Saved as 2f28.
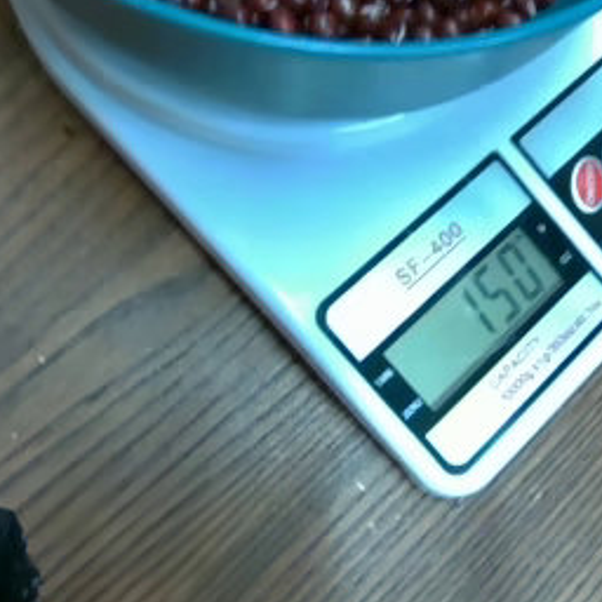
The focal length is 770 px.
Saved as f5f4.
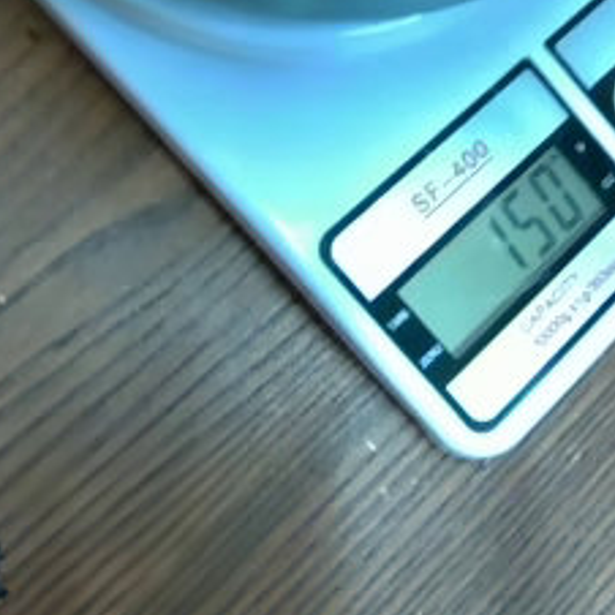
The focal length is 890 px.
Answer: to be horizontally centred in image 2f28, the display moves left.
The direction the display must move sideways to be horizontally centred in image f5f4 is left.
